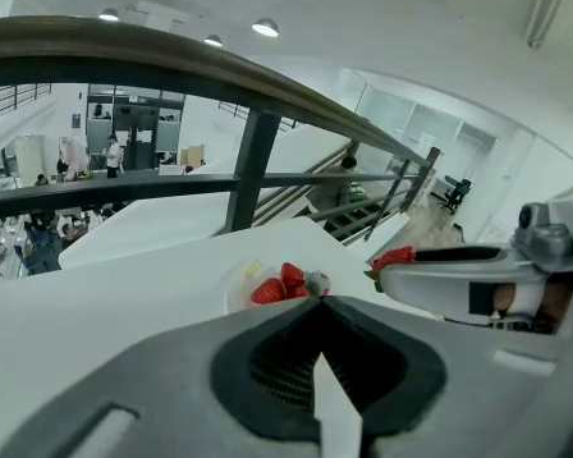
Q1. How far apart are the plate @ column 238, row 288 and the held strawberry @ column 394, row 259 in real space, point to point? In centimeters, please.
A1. I'd say 18.1cm.

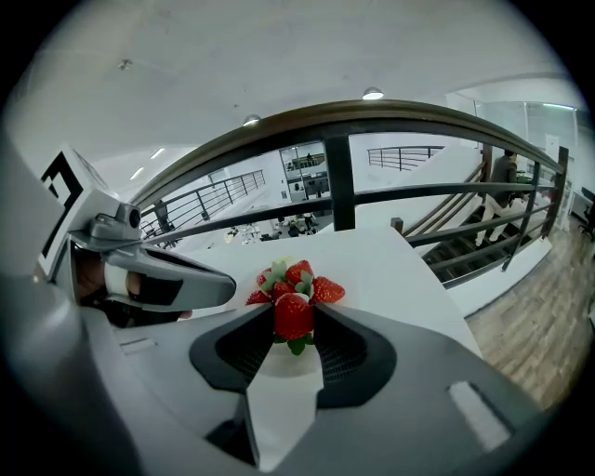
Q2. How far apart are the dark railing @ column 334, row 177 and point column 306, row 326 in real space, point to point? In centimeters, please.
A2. I'd say 32.2cm.

